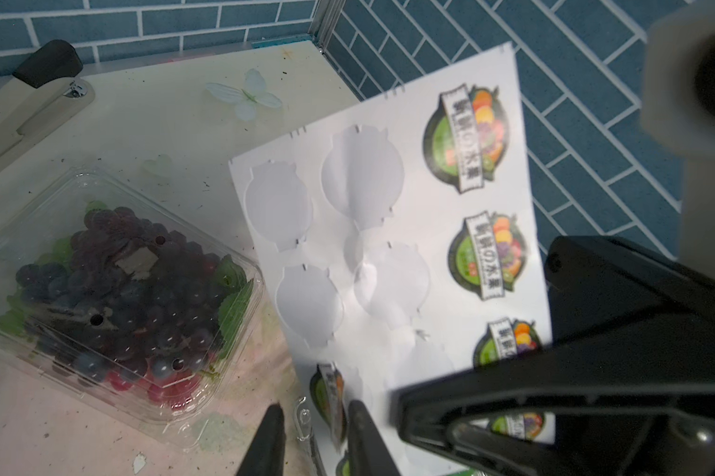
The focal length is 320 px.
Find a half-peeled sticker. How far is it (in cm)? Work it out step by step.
Pixel: (330, 400)
Opposite edges: (325, 364), (331, 439)
Size in pixels = √((331 − 325)² + (439 − 364)²) = 75 px
Actual size ≈ 2.5 cm
Depth = focal length × actual size / size in pixels = 320 × 2.5 / 75 = 10.7 cm
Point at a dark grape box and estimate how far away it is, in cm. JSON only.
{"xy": [129, 286], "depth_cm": 24.0}
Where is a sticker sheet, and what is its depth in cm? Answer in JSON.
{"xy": [388, 197], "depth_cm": 8.3}
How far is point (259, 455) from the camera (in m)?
0.070
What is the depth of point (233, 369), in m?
0.320
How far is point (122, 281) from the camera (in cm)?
24.2
